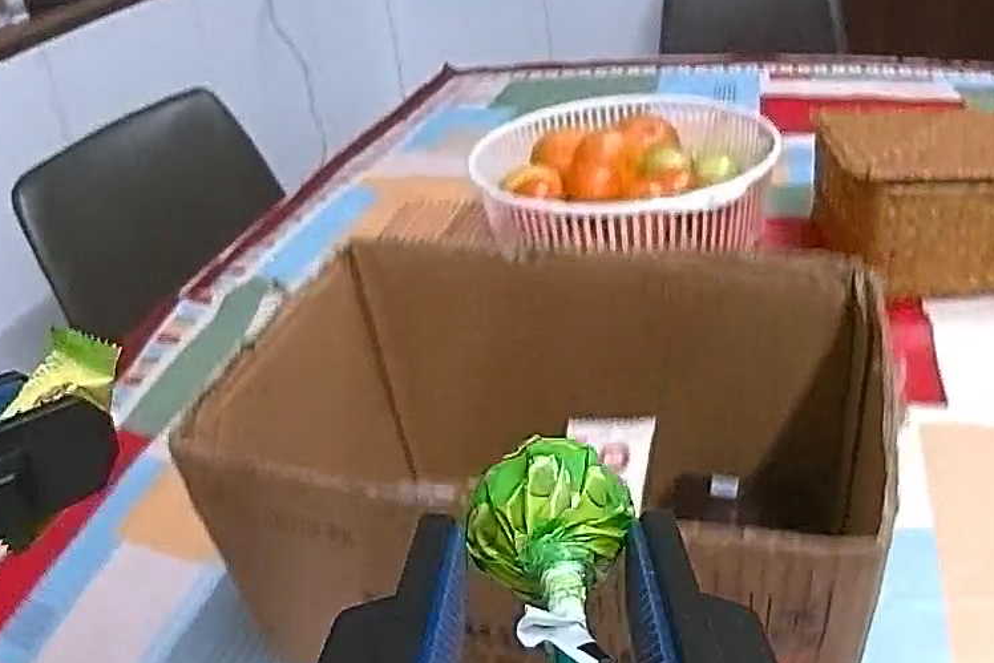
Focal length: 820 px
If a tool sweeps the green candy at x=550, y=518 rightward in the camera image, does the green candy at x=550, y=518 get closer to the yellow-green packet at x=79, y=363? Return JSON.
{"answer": "no"}
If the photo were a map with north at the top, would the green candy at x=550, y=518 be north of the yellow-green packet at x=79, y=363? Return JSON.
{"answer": "no"}
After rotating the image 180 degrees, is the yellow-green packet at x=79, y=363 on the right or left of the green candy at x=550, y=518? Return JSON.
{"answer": "right"}
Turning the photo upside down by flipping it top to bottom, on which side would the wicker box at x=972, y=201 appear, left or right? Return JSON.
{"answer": "right"}
